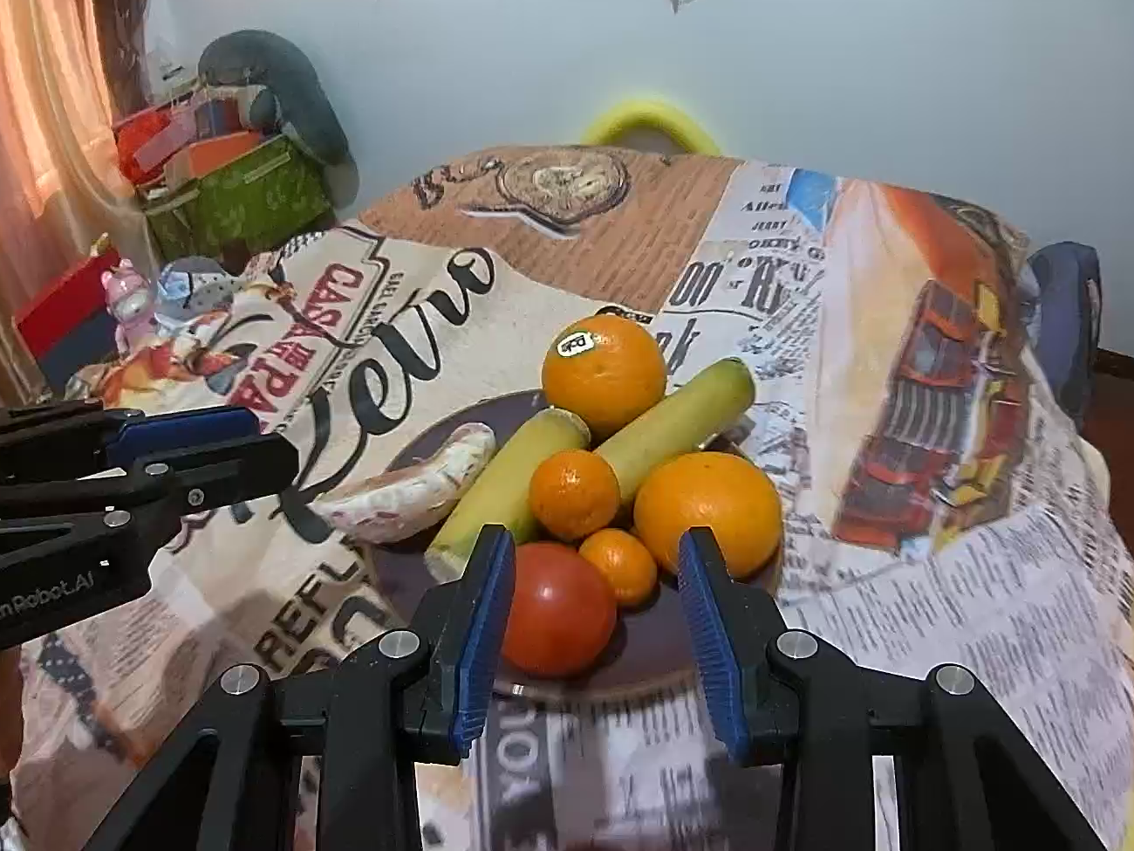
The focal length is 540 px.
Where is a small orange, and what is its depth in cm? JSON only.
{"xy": [625, 560], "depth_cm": 20.7}
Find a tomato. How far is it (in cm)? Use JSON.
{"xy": [562, 620], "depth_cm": 17.2}
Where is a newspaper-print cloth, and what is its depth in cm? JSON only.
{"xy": [949, 529], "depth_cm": 22.7}
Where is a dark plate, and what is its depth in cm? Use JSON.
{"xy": [649, 651], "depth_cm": 19.6}
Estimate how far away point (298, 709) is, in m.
0.06
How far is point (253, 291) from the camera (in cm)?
38.1
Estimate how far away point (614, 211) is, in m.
0.48
